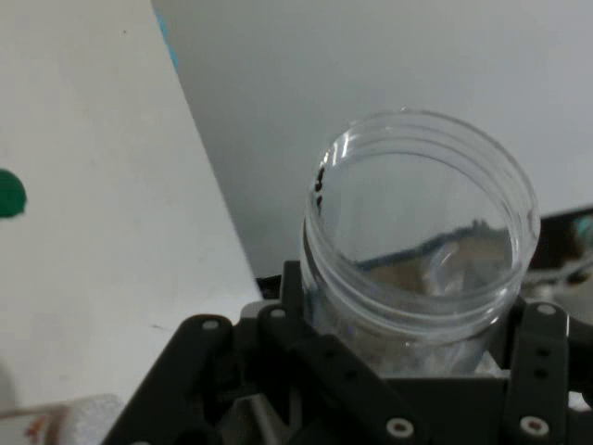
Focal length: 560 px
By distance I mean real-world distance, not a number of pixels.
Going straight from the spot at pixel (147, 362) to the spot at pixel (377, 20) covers 0.713 m.
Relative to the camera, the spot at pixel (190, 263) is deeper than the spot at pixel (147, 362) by 0.125 m.
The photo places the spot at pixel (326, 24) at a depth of 1.037 m.
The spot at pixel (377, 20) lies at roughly 1.014 m from the camera.
